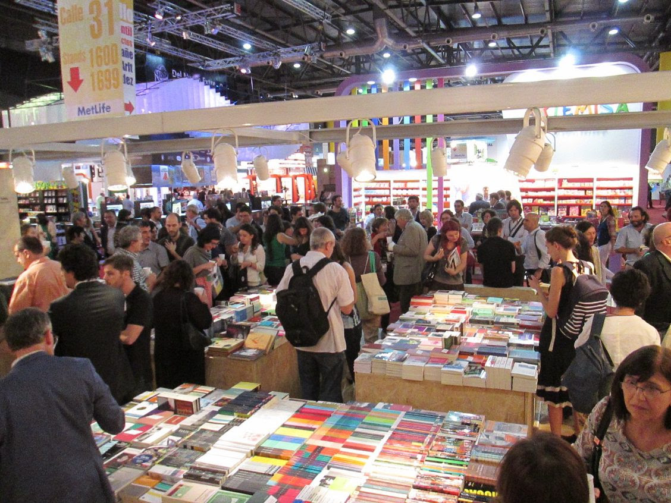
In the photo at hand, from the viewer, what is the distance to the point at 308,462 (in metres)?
2.48

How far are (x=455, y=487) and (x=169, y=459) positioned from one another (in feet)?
4.43

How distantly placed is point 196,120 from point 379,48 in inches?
369

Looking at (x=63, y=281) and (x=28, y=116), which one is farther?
(x=28, y=116)

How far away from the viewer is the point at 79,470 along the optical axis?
7.11 ft

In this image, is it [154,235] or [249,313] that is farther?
[154,235]

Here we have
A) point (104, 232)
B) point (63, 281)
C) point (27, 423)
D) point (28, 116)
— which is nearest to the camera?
point (27, 423)

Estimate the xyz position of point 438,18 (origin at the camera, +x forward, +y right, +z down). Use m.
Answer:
(12.05, 2.33, -5.30)

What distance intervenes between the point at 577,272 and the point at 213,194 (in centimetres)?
1447

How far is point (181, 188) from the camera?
1961 cm

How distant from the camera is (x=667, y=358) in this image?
1935 millimetres

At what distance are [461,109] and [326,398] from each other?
7.39 ft

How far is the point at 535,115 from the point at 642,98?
1.73 feet

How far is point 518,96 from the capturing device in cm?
268

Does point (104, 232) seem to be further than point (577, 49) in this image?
No

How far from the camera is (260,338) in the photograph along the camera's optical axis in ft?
13.8

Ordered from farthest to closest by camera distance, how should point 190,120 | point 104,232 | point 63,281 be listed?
1. point 104,232
2. point 63,281
3. point 190,120

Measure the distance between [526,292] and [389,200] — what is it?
37.1 feet

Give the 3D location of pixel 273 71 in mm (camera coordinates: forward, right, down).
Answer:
(18922, -2195, -6435)

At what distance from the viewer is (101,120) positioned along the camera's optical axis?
3.71m

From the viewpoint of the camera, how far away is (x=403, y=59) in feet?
56.7

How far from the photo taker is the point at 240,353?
13.3 feet

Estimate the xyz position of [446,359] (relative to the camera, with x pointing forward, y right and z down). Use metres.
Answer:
(3.58, 0.75, 0.73)
